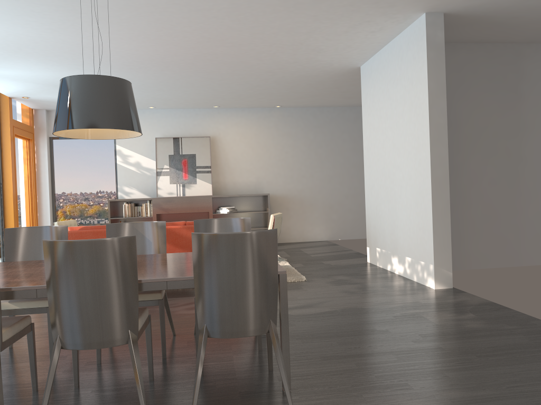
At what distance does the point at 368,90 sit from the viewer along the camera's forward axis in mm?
7209

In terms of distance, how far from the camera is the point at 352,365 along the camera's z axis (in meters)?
3.11

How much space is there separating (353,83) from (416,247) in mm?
3983

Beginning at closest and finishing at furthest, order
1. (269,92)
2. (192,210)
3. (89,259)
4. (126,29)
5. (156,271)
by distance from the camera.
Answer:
(89,259) → (156,271) → (126,29) → (269,92) → (192,210)

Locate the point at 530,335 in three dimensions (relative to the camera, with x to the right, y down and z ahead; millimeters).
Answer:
(1992, 1051, 3595)

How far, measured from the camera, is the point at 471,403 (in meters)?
2.50

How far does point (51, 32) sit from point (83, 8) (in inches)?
35.4

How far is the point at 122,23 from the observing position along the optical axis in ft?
17.4

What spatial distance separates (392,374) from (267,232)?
1276 millimetres

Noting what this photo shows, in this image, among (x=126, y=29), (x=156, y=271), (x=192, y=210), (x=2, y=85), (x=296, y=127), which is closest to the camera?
(x=156, y=271)

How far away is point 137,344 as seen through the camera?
8.30 feet

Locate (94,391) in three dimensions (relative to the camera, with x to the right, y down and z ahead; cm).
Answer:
(-107, 117, 284)

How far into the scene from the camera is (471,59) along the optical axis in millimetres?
6494

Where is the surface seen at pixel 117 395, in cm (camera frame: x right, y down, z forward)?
(-90, 117, 277)

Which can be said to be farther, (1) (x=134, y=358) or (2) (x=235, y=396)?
(2) (x=235, y=396)

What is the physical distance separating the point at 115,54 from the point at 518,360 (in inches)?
230

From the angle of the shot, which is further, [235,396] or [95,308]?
[235,396]

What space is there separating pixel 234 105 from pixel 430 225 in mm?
6162

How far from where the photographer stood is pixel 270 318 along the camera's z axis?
103 inches

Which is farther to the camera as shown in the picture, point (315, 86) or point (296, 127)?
point (296, 127)

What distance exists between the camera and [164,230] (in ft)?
12.6

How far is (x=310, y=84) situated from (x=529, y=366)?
6563mm

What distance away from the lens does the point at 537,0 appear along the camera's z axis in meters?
5.07
